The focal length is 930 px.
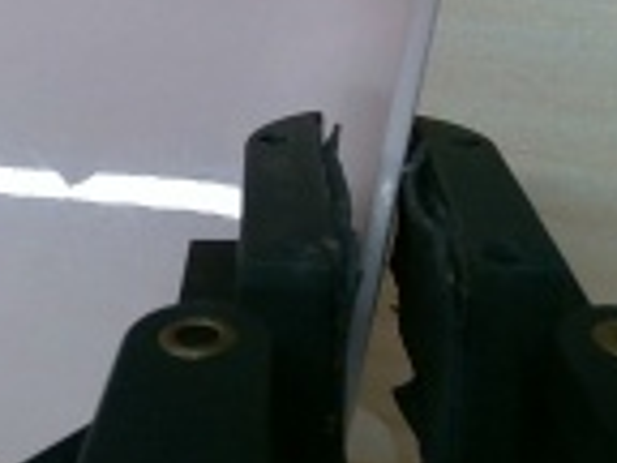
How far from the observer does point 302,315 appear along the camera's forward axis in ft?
0.253

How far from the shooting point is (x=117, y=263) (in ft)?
0.450

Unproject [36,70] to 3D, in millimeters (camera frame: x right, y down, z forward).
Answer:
(-44, -26, 148)

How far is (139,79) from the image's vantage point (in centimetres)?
14.3

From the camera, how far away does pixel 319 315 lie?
77 mm

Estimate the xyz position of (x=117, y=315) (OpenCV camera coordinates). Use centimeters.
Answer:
(-2.7, 1.2, 13.4)

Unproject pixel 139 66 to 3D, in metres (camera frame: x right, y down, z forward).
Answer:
(-0.026, -0.026, 0.143)

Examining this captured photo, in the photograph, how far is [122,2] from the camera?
0.146 meters

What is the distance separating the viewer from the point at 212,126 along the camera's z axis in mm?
137

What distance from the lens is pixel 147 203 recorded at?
0.138 meters

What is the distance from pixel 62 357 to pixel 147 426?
75 millimetres

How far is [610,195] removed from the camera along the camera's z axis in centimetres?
19.2

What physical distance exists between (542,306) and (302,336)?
1.9 cm

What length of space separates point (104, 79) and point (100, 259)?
0.094ft

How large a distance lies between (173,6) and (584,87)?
95mm

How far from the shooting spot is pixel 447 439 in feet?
0.261

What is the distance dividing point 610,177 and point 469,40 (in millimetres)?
42
